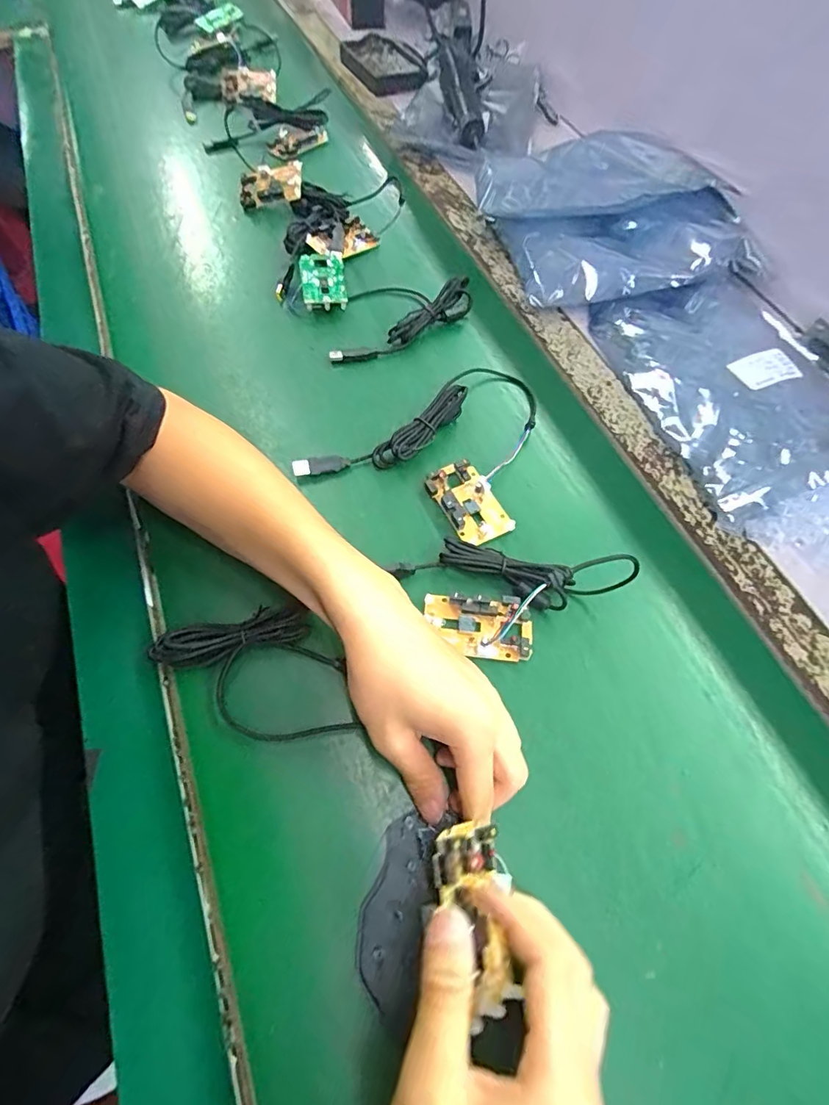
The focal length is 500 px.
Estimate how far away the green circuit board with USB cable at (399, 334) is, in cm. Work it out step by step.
Opposite edges: (329, 361), (468, 278)
True size ≈ 16.9 cm
Size in pixels = sqrt((468 - 329)^2 + (361 - 278)^2) = 162 px
Depth = focal length * true size / size in pixels = 500 * 16.9 / 162 = 52.2 cm
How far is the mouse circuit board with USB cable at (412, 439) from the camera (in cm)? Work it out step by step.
Opposite edges: (292, 461), (512, 461)
True size ≈ 19.4 cm
Size in pixels = 512 - 292 = 220 px
Depth = focal length * true size / size in pixels = 500 * 19.4 / 220 = 44.1 cm
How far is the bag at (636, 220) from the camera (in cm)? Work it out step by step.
Opposite edges: (500, 241), (730, 189)
True size ≈ 26.9 cm
Size in pixels = sqrt((730 - 500)^2 + (241 - 189)^2) = 236 px
Depth = focal length * true size / size in pixels = 500 * 26.9 / 236 = 57.0 cm
